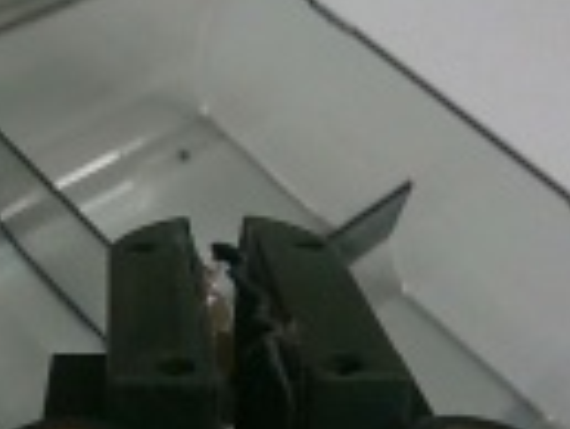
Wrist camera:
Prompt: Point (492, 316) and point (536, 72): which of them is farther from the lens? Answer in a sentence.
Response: Between point (492, 316) and point (536, 72), the object deeper in the scene is point (536, 72).

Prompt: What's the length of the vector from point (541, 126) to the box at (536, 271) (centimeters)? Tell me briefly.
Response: Straight-line distance, point (541, 126) to the box at (536, 271): 8.4 cm.

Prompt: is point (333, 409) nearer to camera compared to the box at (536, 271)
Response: yes

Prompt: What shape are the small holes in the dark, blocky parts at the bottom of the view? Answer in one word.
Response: Round

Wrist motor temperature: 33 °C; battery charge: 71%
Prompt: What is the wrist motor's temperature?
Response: 33 °C

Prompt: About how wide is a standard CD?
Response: About 12 cm

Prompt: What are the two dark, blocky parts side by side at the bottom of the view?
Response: They are the jaws of a gripper.

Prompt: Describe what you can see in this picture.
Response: Two dark gripper jaws point into a clear or pale container with see-through walls. Something crinkled, partly shiny and partly dark, shows in the gap between the jaws. The rest of the container looks mostly empty, apart from a small dark speck on its floor.

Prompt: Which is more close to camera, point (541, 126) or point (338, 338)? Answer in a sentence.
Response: Of point (541, 126) and point (338, 338), the shallower in depth is point (338, 338).

